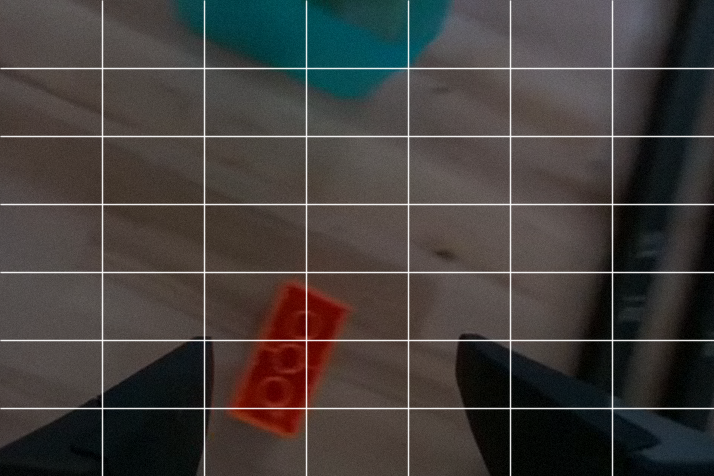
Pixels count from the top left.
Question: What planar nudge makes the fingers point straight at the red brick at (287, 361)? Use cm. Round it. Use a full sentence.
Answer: In the plane normal to the approach direction, the tool must move to align with the red brick at (287, 361) by 1cm to the left and 6cm down.

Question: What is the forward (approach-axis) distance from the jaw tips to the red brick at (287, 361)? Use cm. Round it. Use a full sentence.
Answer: Ignoring sideways offset, the red brick at (287, 361) is ahead of the fingertips along the tool axis by 10cm.

